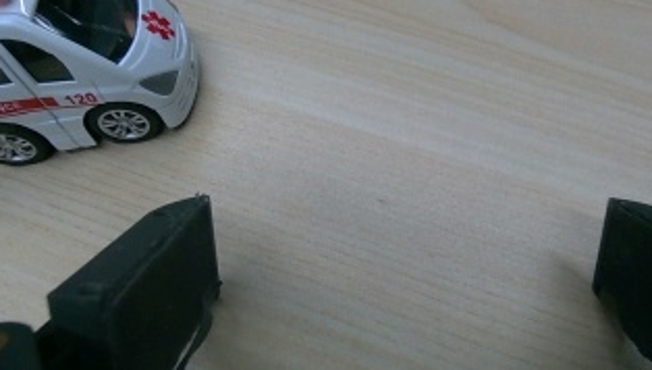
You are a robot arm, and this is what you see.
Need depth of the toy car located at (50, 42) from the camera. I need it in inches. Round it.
Approximately 4 inches.

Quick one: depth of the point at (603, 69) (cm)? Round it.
Roughly 13 centimeters.

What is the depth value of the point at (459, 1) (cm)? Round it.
It's 14 centimeters away.

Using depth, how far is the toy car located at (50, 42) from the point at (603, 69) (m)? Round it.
roughly 0.14 meters

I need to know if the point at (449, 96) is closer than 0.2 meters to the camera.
Yes.

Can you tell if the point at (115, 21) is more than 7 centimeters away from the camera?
Yes.

